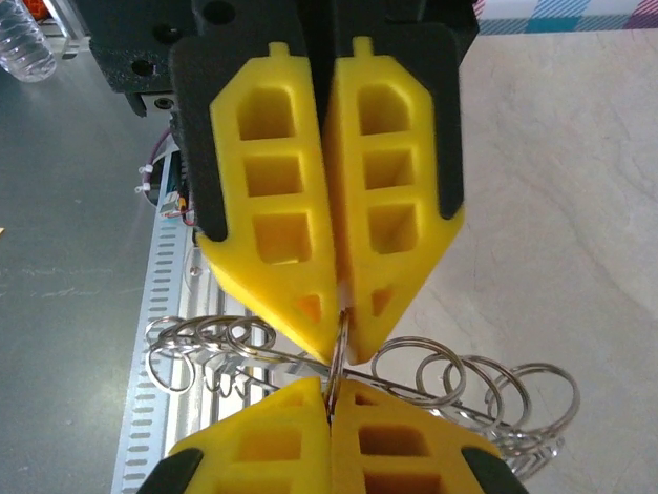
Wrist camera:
Question: How far off is the point at (505, 26) from the point at (12, 55) (cm)?
Answer: about 75.4cm

Question: Given the grey floor at (66, 185) and the point at (360, 46), return the one closer to the camera.
Answer: the point at (360, 46)

Question: What is the distance between the camera and the point at (192, 131) (cm)?
Answer: about 7.6cm

Question: Which of the two, the point at (627, 289) or the point at (505, 26), is further from the camera?
Answer: the point at (505, 26)

Question: How far does the camera sit from the point at (70, 318) (cm)?
Answer: about 41.9cm

Question: Relative to the camera, is the point at (366, 143) nearer than the point at (12, 55)?
Answer: yes

